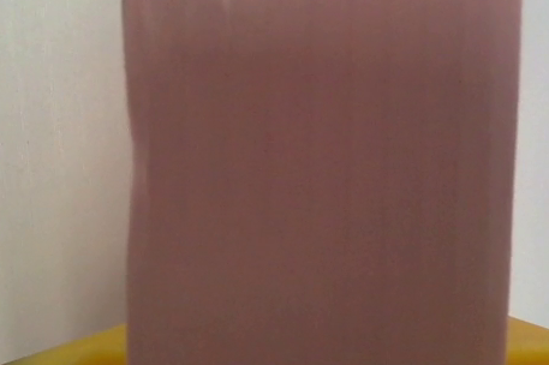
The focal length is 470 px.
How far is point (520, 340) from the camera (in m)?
0.073
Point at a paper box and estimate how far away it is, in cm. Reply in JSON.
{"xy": [324, 35], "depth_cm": 5.4}
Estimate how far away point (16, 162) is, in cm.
10.0
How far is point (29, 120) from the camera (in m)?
0.101
